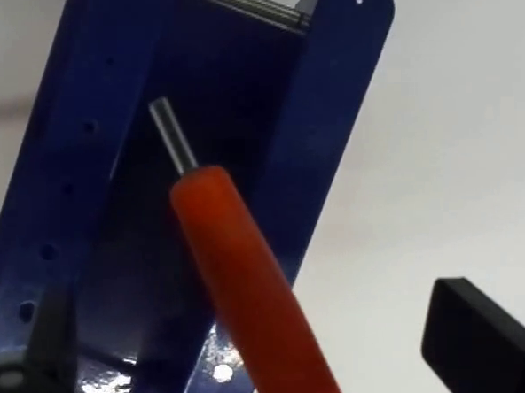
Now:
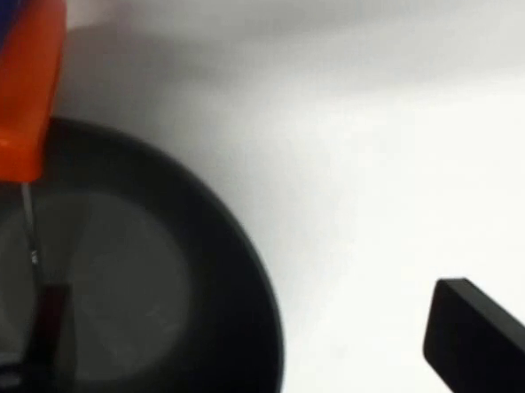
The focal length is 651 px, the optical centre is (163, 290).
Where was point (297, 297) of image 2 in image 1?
out of view
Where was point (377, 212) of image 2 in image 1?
out of view
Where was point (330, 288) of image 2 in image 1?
out of view
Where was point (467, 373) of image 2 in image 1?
on the gripper
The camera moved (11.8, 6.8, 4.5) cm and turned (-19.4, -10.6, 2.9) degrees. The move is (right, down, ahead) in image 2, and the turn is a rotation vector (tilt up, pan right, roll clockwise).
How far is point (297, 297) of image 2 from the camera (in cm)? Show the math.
Same point in image 1: out of view, so can't triangulate
Depth ≈ 28.6 cm
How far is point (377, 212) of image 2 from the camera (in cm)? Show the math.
Same point in image 1: out of view, so can't triangulate
Depth ≈ 26.3 cm
